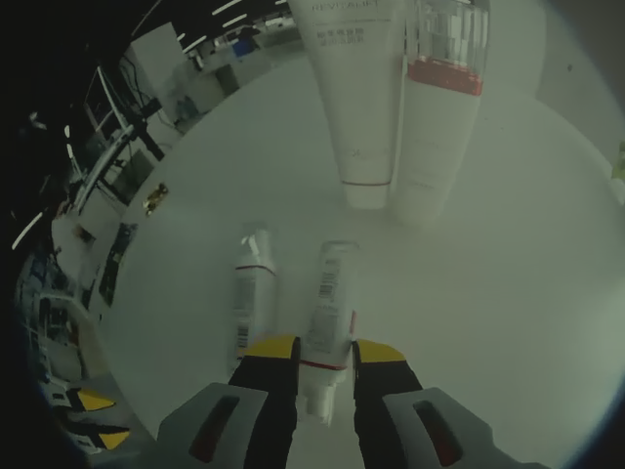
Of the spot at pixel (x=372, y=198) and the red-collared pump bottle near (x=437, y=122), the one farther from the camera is the spot at pixel (x=372, y=198).
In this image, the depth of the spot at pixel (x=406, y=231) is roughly 16.3 centimeters.
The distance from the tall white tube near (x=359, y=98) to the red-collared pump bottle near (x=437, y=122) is 4.2 centimeters.
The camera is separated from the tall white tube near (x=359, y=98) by 8.8 centimeters.
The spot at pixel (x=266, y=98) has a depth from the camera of 38.3 centimeters.
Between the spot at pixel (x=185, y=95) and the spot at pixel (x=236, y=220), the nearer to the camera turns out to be the spot at pixel (x=236, y=220).
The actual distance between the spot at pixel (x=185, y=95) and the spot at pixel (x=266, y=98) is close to 359.9 centimeters.
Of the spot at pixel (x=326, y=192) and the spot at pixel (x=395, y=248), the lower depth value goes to the spot at pixel (x=395, y=248).
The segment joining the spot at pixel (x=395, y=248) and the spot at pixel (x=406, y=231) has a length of 1.9 centimeters.
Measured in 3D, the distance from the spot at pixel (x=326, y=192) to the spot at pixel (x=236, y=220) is 9.8 centimeters.
